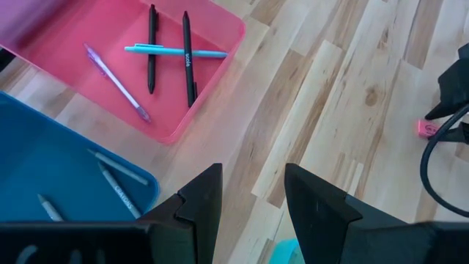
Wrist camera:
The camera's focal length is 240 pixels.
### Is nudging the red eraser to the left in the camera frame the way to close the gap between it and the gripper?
yes

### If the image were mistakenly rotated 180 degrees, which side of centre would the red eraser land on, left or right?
left

